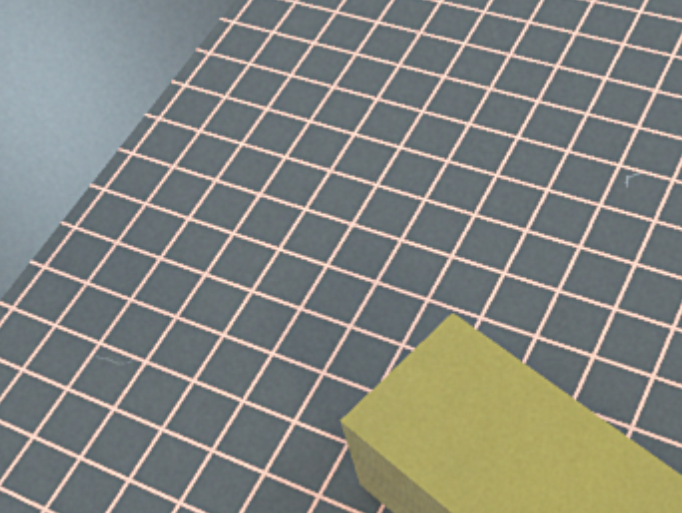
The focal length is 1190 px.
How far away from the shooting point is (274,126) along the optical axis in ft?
1.06

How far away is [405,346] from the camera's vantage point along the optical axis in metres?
0.27

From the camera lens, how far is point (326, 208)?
302 millimetres

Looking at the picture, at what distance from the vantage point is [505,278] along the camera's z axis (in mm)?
281

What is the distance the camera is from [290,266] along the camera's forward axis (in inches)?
11.53

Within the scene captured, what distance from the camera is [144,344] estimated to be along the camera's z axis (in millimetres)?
285
